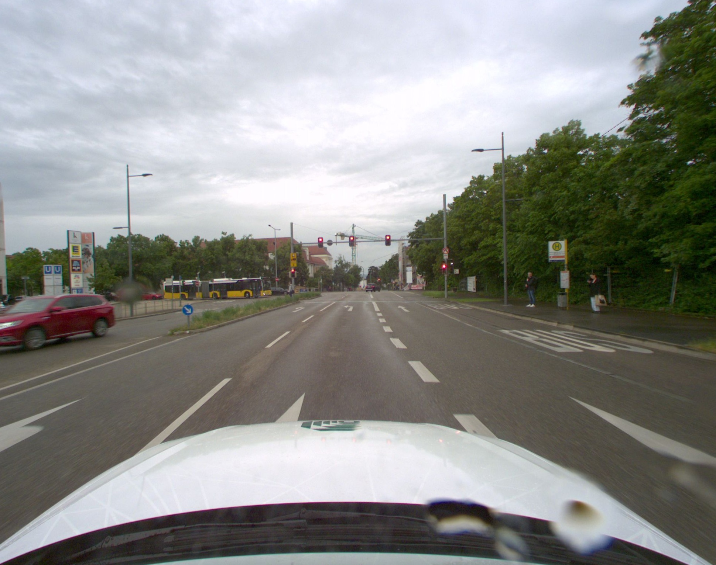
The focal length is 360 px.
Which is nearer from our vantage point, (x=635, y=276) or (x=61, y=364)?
(x=61, y=364)

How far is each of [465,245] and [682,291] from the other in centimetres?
2104

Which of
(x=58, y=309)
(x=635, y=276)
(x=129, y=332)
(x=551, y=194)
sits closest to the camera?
(x=58, y=309)

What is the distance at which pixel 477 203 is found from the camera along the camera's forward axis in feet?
120

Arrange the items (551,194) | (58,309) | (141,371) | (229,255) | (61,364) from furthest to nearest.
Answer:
(229,255) > (551,194) > (58,309) > (61,364) > (141,371)

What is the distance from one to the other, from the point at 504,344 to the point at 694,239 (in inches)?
380

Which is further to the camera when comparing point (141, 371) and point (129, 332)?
point (129, 332)

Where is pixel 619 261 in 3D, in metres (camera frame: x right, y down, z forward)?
(12.53, -0.99, 18.73)

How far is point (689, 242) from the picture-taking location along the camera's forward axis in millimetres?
13757

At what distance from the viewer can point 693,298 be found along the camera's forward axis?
47.5 feet

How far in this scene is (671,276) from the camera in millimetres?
16234

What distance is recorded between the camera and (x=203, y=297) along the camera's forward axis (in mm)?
53466

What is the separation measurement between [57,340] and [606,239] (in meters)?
24.6

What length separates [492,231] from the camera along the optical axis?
34.9 metres

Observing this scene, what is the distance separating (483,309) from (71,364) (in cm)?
1904

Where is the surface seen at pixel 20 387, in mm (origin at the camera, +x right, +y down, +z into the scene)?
(-5637, 1738, 5442)

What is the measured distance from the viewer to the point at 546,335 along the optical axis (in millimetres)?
11156

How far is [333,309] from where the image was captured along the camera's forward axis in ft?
68.4

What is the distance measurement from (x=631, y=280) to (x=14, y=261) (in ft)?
330

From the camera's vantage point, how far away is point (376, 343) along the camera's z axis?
9221 mm

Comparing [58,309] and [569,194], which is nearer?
[58,309]

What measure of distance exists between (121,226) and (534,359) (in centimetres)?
2531

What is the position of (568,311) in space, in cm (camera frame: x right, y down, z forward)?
(911, 128, 1674)
